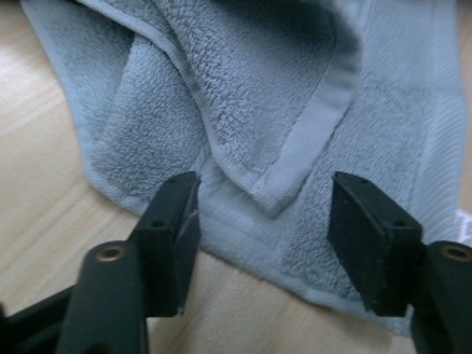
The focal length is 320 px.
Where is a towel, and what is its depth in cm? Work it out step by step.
Location: (266, 93)
Opposite edges: (84, 166), (460, 166)
Apparent span = 460 - 84 = 376 px
True span ≈ 14.7 cm
Distance = focal length × true span / apparent span = 320 × 14.7 / 376 = 12.5 cm
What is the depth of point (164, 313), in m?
0.072
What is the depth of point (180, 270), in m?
0.073
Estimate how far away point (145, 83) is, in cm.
12.3
